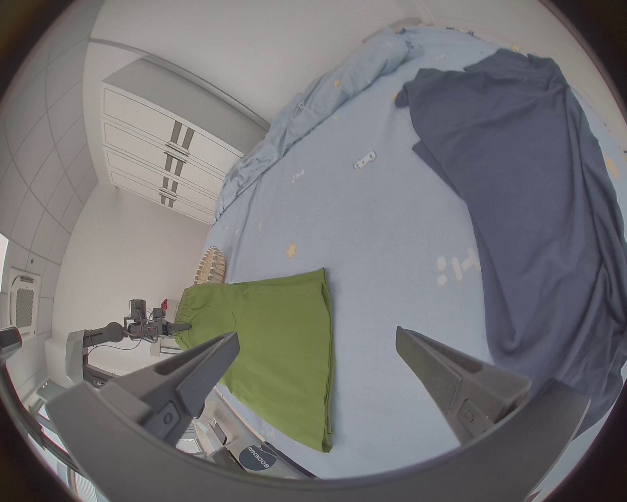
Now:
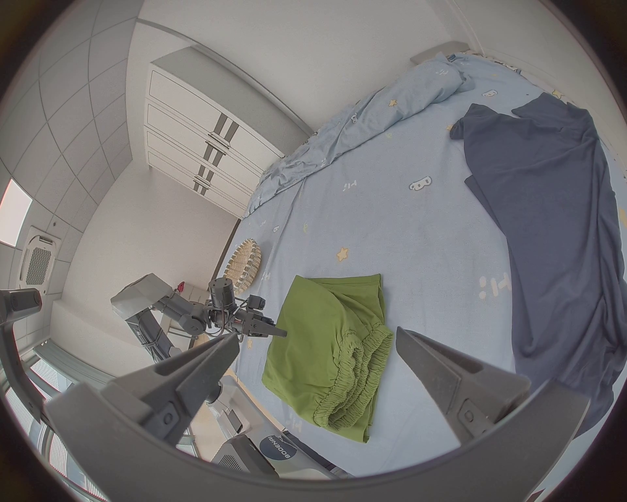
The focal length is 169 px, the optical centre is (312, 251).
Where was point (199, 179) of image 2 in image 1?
[164, 191]
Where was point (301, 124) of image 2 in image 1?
[259, 121]
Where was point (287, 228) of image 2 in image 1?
[245, 229]
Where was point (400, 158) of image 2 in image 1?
[345, 138]
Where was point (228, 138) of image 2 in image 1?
[185, 145]
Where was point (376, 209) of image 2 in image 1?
[321, 196]
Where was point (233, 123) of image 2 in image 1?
[188, 129]
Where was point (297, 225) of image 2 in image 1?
[253, 225]
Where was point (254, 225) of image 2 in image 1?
[220, 230]
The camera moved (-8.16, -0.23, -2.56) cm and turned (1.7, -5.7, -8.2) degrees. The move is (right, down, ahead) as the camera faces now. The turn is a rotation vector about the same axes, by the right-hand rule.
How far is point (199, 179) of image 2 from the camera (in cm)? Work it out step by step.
Match in image 1: (164, 191)
Lens distortion: too large to triangulate
Estimated depth ≈ 184.7 cm
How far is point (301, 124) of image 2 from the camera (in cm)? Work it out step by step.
Match in image 1: (259, 121)
Lens distortion: too large to triangulate
Estimated depth ≈ 147.2 cm
